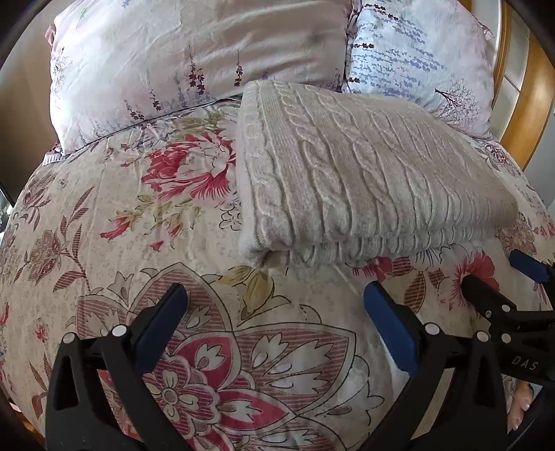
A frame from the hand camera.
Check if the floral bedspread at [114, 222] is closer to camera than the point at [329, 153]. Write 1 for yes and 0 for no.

0

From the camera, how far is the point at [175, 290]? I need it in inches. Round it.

4 inches.

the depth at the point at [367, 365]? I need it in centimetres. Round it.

9 centimetres.

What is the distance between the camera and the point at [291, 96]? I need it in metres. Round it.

0.16 metres.

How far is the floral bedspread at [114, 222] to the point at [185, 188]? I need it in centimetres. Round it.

7 centimetres.

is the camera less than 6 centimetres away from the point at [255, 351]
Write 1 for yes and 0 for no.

0

